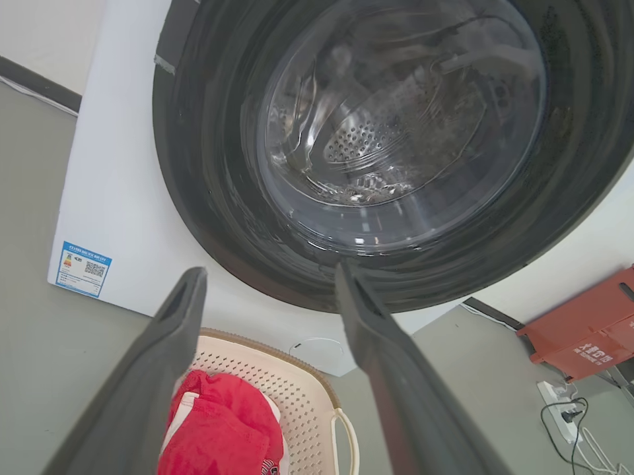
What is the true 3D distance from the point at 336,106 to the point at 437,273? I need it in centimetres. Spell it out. twenty-six centimetres
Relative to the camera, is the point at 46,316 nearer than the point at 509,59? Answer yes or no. no
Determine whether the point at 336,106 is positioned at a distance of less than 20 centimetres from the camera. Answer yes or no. no
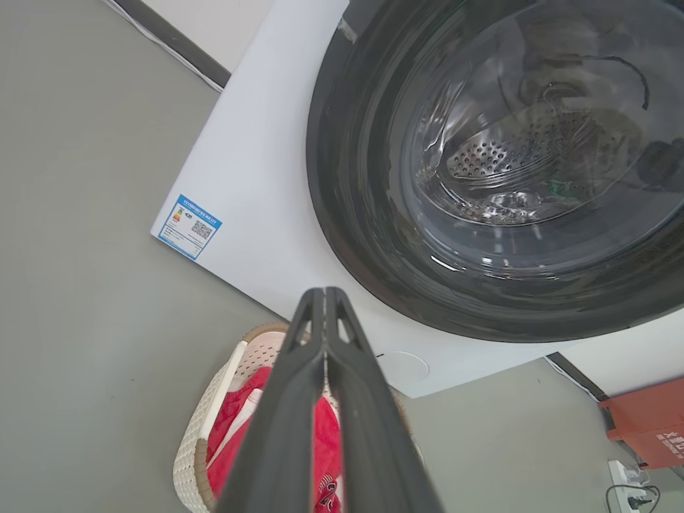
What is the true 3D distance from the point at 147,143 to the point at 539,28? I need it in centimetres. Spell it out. seventy centimetres
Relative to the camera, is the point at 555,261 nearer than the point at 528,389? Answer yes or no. yes
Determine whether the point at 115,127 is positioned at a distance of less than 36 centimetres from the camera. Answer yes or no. no
